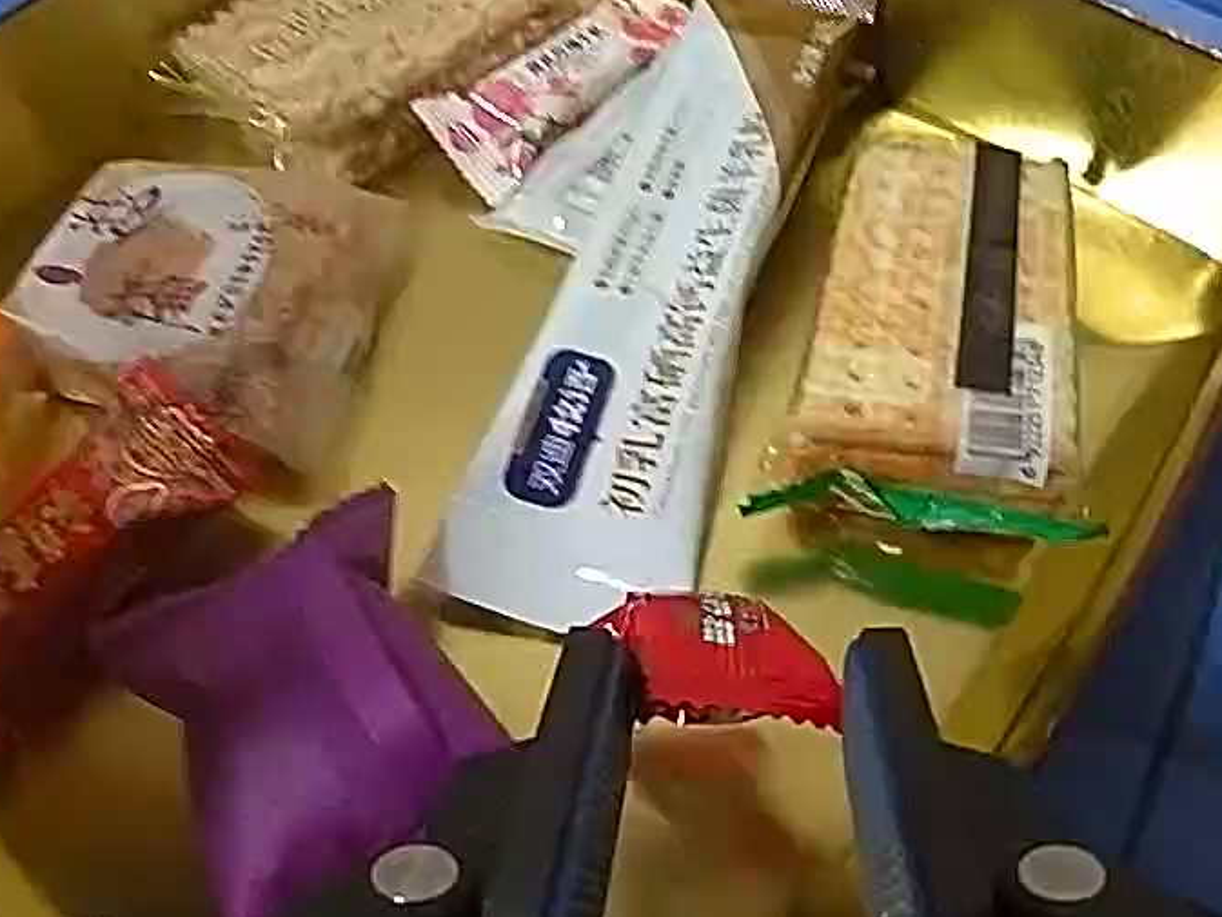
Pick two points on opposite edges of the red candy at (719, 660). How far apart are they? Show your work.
Actual size ≈ 1.6 cm
Edges: (717, 724), (722, 592)
Apparent size = √((722 − 717)² + (724 − 592)²) = 132 px
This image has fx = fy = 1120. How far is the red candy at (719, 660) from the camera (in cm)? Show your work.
Depth = focal length × actual size ÷ apparent size = 1120 × 1.6 ÷ 132 = 13.6 cm
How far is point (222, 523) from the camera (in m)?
0.20
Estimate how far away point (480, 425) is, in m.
0.21
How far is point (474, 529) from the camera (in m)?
0.19
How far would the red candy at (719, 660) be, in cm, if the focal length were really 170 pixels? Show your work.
Depth = focal length × actual size ÷ apparent size = 170 × 1.6 ÷ 132 = 2.1 cm
